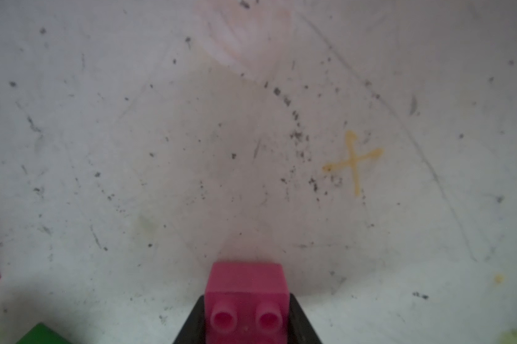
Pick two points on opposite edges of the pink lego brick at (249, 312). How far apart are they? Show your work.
Real span ≈ 3.3 cm
Endpoints: (205, 312), (288, 312)
Span in the image = 288 - 205 = 83 px
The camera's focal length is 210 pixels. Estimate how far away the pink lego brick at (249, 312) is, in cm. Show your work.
Distance from the camera = focal length × real span / span in the image = 210 × 3.3 / 83 = 8.3 cm
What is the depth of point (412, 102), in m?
0.09
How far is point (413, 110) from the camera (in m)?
0.09
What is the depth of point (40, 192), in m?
0.09
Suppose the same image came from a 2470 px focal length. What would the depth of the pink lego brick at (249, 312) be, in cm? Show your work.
Distance from the camera = focal length × real span / span in the image = 2470 × 3.3 / 83 = 98.2 cm
